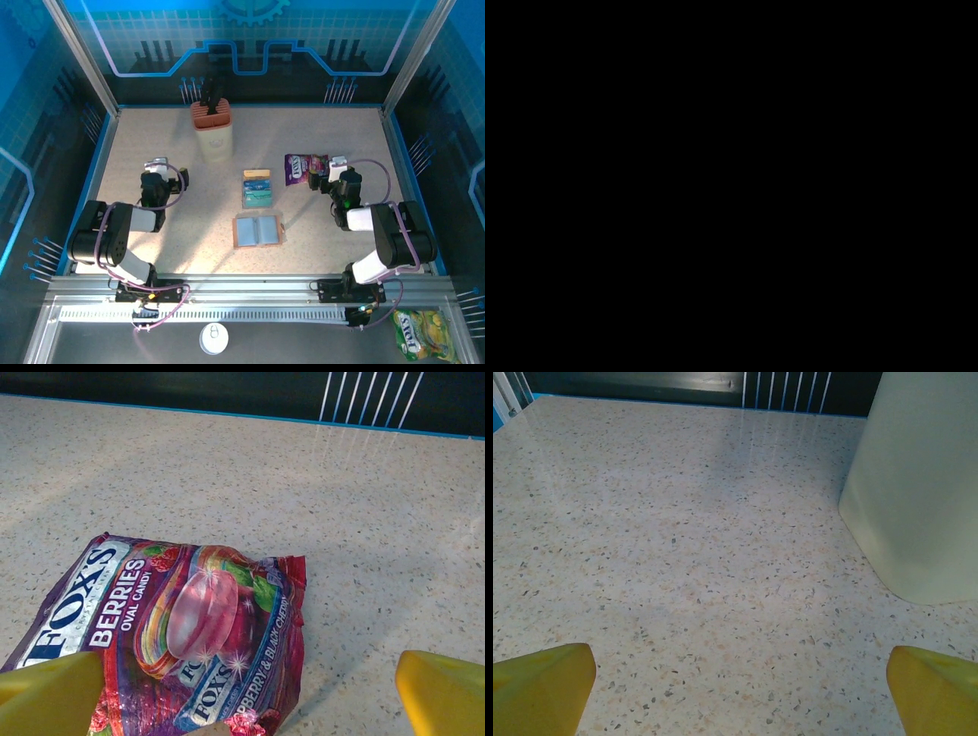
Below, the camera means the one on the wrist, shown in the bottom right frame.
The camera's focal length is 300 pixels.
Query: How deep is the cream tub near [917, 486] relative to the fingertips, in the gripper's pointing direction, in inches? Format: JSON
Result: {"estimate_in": 3.9}
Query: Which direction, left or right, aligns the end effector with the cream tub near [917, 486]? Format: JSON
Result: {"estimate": "right"}
